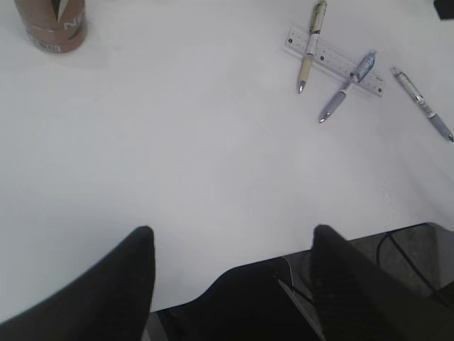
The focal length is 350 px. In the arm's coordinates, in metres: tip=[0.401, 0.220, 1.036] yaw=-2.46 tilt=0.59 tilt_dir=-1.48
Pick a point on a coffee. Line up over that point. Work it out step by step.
Coffee: at (55, 24)
Going straight down, the gripper lands at: (141, 213)
Error right in the image ≈ -0.085 m
Error up in the image ≈ 0.165 m
Image right, in the arm's axes = (cos(yaw), sin(yaw)) = (cos(-2.46), sin(-2.46)) = (-0.777, -0.630)
Image up, in the arm's axes = (-sin(yaw), cos(yaw)) = (0.630, -0.777)
Move = error right * image right + error up * image up = -0.085 * (-0.777, -0.630) + 0.165 * (0.630, -0.777) = (0.170, -0.075) m
Target = tip + move = (0.401, 0.220) + (0.170, -0.075) = (0.571, 0.145) m
Distance to move = sqrt(0.170^2 + (-0.075)^2) = 0.186 m
Lined up before moving (within 0.02 m)? 0.186 >= 0.02, so no
